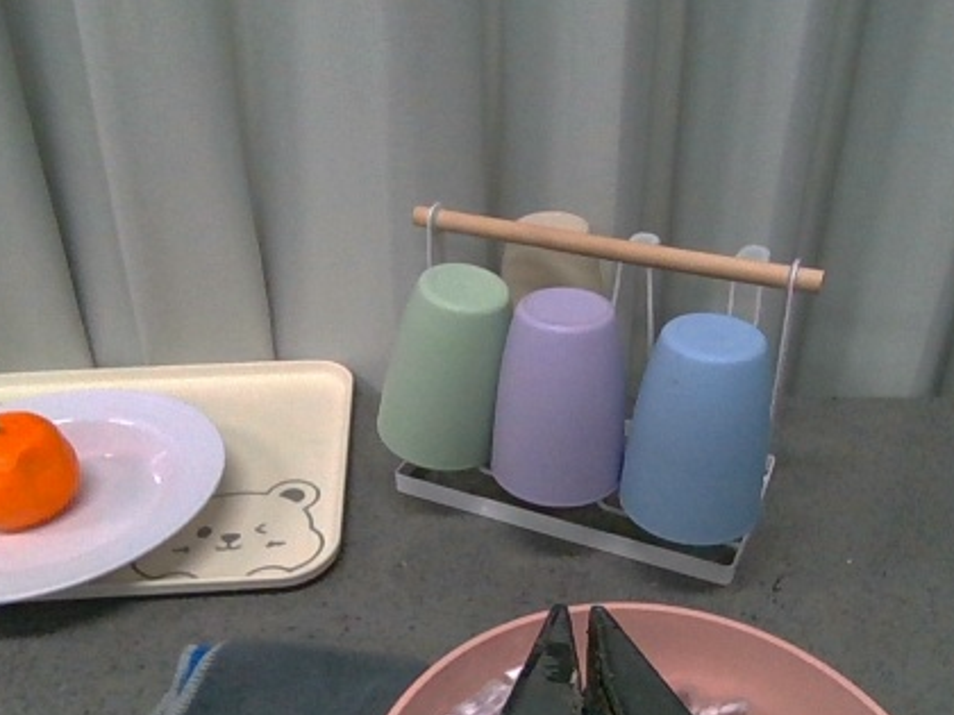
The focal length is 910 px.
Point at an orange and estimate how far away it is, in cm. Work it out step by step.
Location: (12, 470)
Endpoints: (11, 411), (11, 530)
Apparent size = 530 - 411 = 119 px
Actual size ≈ 7.5 cm
Depth = focal length × actual size / apparent size = 910 × 7.5 / 119 = 57.4 cm
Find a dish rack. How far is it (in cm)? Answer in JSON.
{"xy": [598, 527], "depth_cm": 56.3}
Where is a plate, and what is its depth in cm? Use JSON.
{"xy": [153, 455], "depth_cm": 63.5}
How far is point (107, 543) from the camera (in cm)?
54.6
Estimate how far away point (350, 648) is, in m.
0.496
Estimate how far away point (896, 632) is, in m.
0.505
